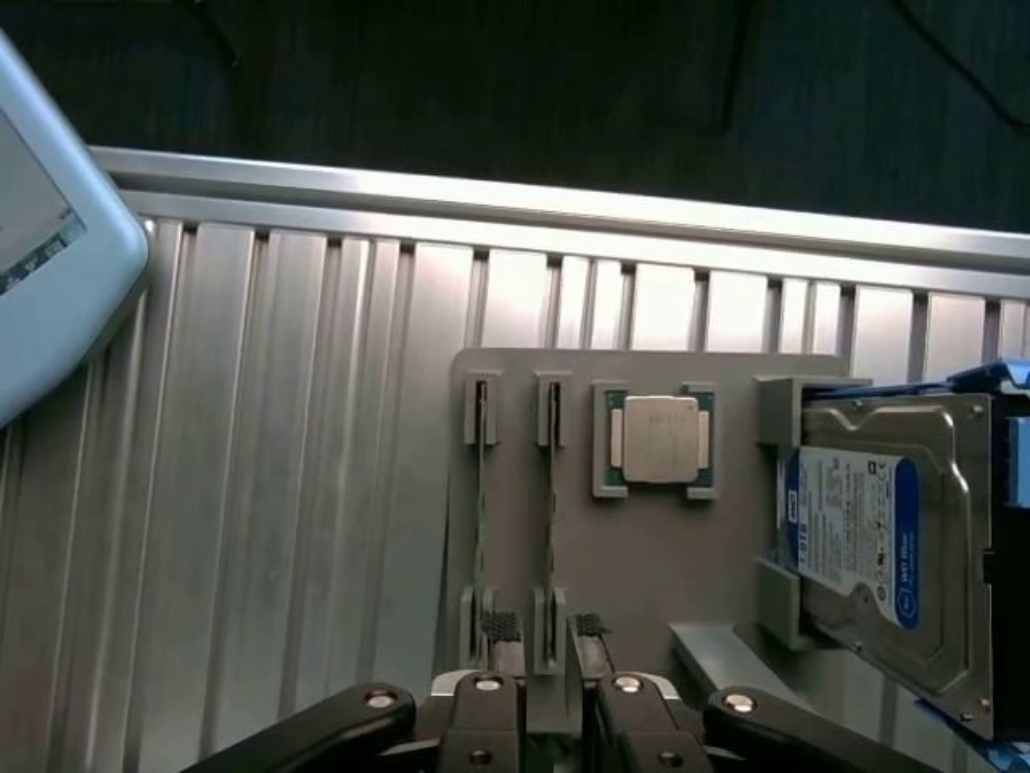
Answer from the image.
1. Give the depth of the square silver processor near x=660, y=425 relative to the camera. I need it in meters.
0.317 meters
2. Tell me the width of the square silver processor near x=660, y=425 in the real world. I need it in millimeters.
37 millimeters
